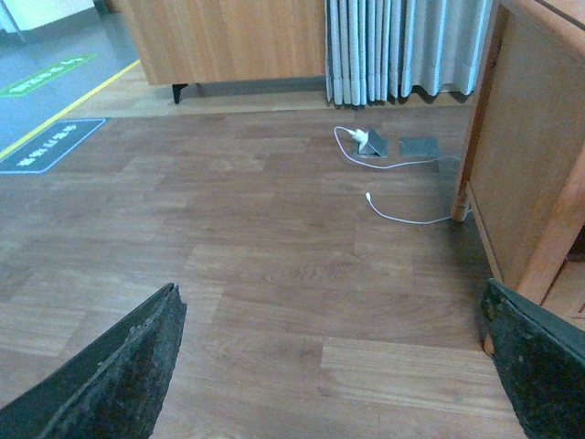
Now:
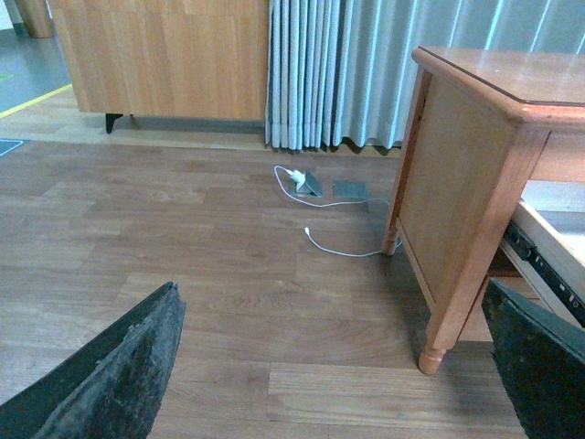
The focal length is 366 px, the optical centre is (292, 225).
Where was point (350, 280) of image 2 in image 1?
[413, 250]
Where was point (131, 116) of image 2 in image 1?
[196, 84]
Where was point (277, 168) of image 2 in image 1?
[337, 129]
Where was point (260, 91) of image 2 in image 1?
[319, 45]
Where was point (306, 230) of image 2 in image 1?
[367, 195]
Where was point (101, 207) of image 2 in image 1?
[170, 179]
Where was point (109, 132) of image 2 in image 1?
[177, 102]
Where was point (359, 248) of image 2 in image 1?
[425, 214]
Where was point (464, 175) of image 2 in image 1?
[539, 139]
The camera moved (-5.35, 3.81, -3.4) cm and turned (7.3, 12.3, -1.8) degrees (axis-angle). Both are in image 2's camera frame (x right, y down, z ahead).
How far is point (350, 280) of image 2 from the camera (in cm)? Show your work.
Same point in image 1: (413, 250)
Lens distortion: small
Corrected for the turn = (413, 250) rotated by (-7.3, -12.3, 1.8) degrees = (330, 298)
Shift in x = 330 - 350 = -20 px
Pixels from centre = 330 - 292 = 38 px
Depth = (focal length × move right - pixels from centre × move ahead) / shift = (366 × (-5.35) - 38 × (-3.4)) / (-20) = (-1958.1 - (-129.2)) / (-20) = -1828.9 / (-20) = 91.4 cm
